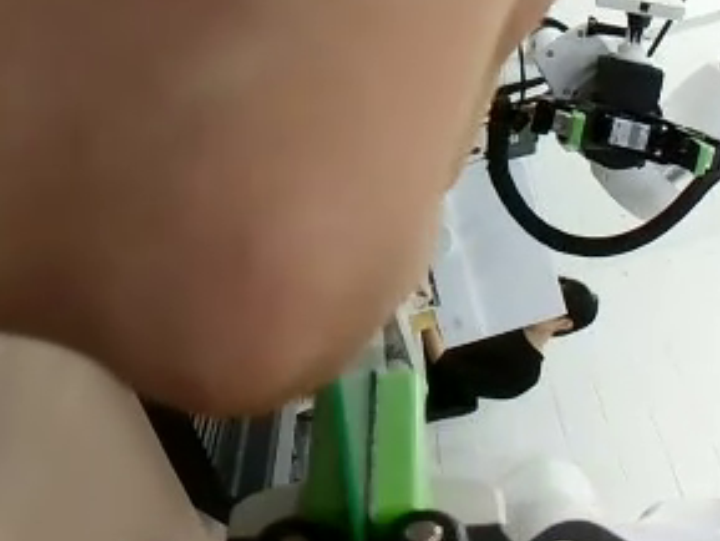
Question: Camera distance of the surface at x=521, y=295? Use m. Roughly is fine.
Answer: I'd estimate 2.60 meters.

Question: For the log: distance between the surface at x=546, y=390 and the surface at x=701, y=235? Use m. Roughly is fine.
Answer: It comes to 1.37 meters.

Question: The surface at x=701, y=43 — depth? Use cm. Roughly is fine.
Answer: It's 425 centimeters away.

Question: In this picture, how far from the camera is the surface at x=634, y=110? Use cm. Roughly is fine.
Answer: 69 centimeters or so.

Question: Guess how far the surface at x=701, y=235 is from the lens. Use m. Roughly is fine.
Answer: The camera is 4.80 meters from the surface at x=701, y=235.

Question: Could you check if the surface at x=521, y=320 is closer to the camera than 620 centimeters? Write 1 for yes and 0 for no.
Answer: 1

